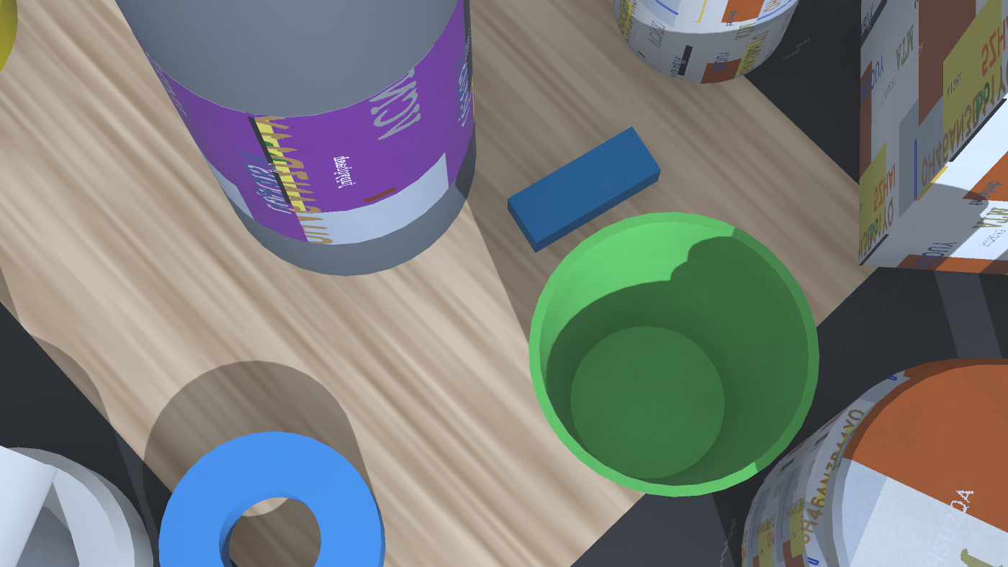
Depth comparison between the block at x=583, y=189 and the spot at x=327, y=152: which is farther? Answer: the block at x=583, y=189
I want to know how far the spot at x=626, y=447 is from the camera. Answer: 51.3 cm
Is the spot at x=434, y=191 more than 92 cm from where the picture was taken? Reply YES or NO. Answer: NO
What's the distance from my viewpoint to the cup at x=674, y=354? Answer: 52.1 cm
